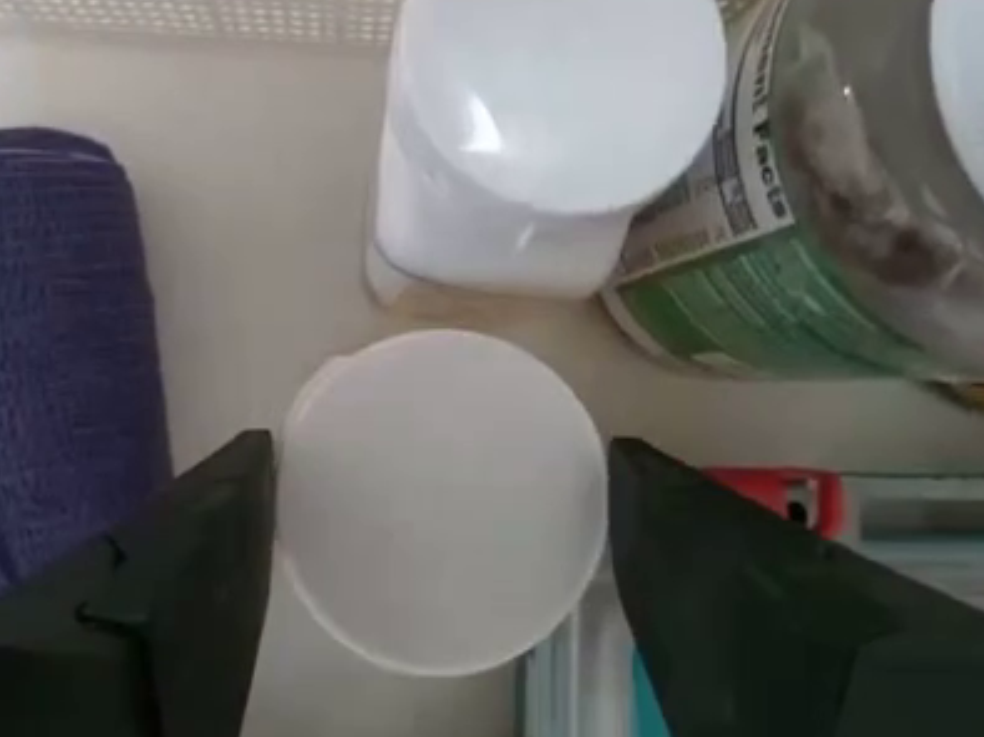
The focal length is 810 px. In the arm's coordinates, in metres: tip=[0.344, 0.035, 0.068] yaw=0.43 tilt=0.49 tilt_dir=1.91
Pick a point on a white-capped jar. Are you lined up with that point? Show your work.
White-capped jar: pixel (546, 85)
Spot straight below the gripper: (454, 479)
Error right in the image ≈ 0.008 m
Error up in the image ≈ 0.044 m
Image right, in the arm's axes = (cos(yaw), sin(yaw)) = (cos(0.43), sin(0.43)) = (0.909, 0.417)
Image up, in the arm's axes = (-sin(yaw), cos(yaw)) = (-0.417, 0.909)
Move = error right * image right + error up * image up = 0.008 * (0.909, 0.417) + 0.044 * (-0.417, 0.909) = (-0.011, 0.043) m
Target = tip + move = (0.344, 0.035) + (-0.011, 0.043) = (0.333, 0.078) m
Distance to move = sqrt((-0.011)^2 + 0.043^2) = 0.044 m
Lined up (within 0.02 m)? 0.044 >= 0.02, so no
